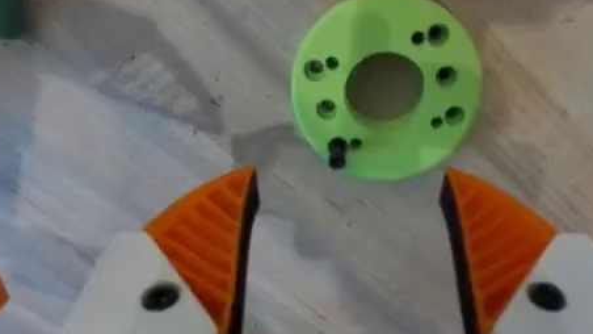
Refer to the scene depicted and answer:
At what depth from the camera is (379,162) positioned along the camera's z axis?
0.236m

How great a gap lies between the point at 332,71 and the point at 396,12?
38 millimetres

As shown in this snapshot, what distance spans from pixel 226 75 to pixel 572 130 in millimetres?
179

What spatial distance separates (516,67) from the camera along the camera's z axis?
22.7 cm

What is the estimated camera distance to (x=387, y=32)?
210mm

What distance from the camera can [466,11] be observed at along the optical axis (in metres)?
0.221

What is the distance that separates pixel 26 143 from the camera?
275 mm

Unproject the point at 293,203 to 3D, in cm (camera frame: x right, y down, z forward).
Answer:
(-0.1, 2.0, 26.9)

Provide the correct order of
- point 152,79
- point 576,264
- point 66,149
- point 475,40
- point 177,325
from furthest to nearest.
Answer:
1. point 66,149
2. point 152,79
3. point 475,40
4. point 177,325
5. point 576,264

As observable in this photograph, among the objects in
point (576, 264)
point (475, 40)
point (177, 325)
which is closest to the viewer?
point (576, 264)

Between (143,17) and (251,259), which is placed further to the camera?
(251,259)

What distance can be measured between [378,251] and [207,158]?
109 millimetres

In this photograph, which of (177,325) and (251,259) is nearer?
(177,325)

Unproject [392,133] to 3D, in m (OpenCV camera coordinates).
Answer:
(0.047, -0.016, 0.231)

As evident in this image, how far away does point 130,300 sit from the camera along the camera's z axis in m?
0.134

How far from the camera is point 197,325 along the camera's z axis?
0.127 metres

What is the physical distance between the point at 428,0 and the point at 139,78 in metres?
0.147

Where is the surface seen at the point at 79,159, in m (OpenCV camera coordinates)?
(-0.118, -0.004, 0.275)

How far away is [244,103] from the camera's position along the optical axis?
251 millimetres

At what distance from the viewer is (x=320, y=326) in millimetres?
299

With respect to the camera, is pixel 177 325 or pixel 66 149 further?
pixel 66 149

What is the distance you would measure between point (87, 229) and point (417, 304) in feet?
0.658

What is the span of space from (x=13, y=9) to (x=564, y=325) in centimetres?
25.6
